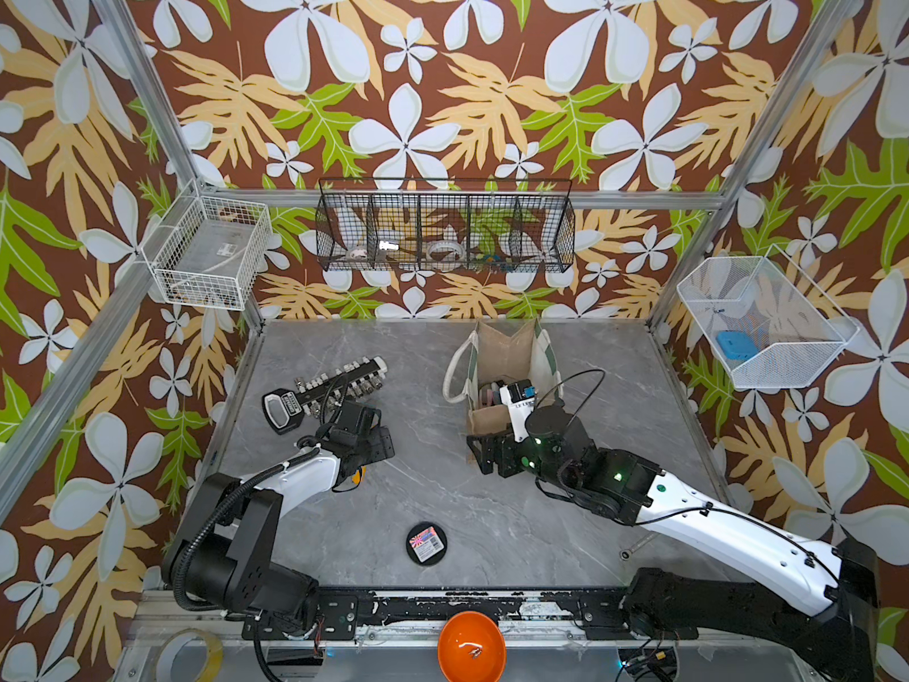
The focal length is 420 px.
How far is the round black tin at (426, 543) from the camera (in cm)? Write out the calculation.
Edge pixels: (405, 543), (447, 543)
Real span: about 8.2 cm
Span in the image = 447 - 405 = 42 px
Depth = focal length * real span / span in the image = 420 * 8.2 / 42 = 82.0 cm
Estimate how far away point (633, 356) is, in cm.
115.1
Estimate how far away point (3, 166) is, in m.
0.524
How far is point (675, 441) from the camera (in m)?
0.990
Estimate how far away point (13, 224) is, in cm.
53.3
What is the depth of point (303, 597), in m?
0.649
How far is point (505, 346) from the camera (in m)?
0.910
